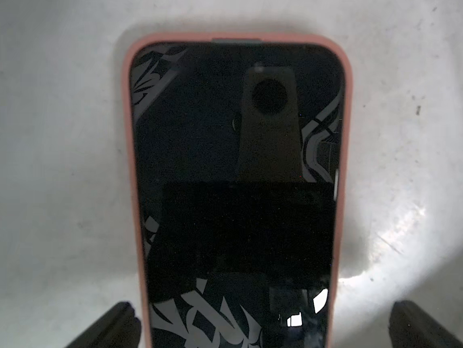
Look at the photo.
Are the gripper fingertips closer than 10 cm to the phone @ [237, 104]? Write 1 for yes and 0 for no.
1
